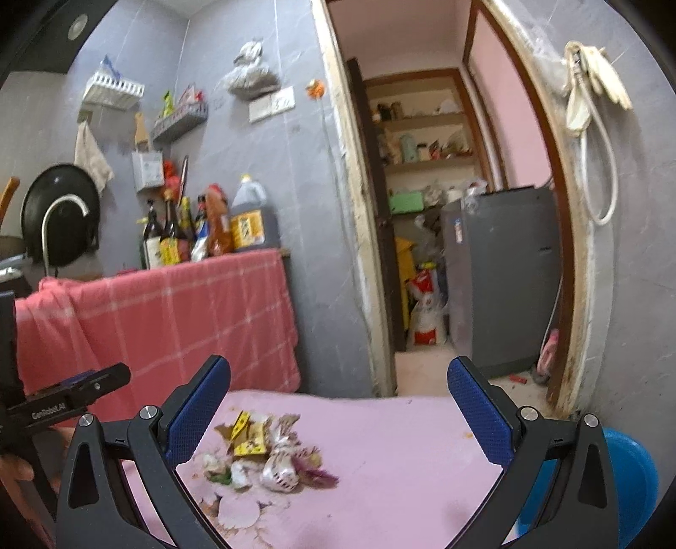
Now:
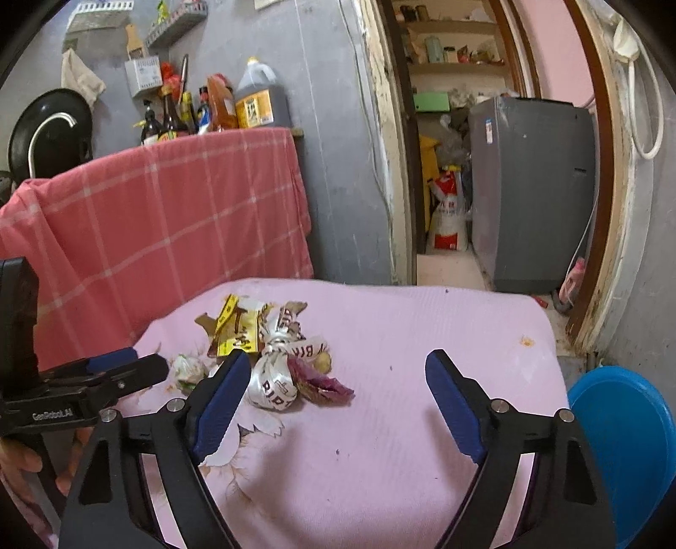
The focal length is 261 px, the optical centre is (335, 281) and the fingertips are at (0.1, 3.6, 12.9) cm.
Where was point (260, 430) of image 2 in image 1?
[274, 504]
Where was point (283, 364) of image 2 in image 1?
[287, 461]
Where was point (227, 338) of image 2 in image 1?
[241, 442]
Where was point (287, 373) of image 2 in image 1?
[290, 467]
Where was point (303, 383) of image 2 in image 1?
[302, 473]
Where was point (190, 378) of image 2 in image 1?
[217, 470]
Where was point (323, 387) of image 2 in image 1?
[316, 475]
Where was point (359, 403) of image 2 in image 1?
[343, 485]
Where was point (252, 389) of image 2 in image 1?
[265, 479]
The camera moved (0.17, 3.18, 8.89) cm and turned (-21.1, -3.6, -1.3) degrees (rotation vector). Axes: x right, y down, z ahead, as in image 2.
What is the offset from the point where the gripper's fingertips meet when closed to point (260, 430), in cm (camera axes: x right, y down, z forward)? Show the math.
In image 1: (274, 504)
Lens distortion: too large to triangulate
Depth by eye ≈ 14.4 cm
Right of the camera ≈ -4.9 cm
Down from the camera ≈ 9.7 cm
From the fingertips = (right, down, depth) - fingertips = (-4.9, 9.7, 14.4) - (0.1, 3.6, 12.9) = (-5.0, 6.1, 1.5) cm
Would closing now pinch that exact spot? no
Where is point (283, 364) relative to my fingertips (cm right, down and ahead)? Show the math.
In image 1: (287, 461)
Lens distortion: too large to triangulate
Depth by eye ≈ 17.5 cm
Right of the camera ≈ -3.7 cm
Down from the camera ≈ 5.8 cm
From the fingertips = (right, down, depth) - fingertips = (-3.7, 5.8, 17.5) - (0.1, 3.6, 12.9) = (-3.8, 2.2, 4.6) cm
Would closing now pinch that exact spot? no
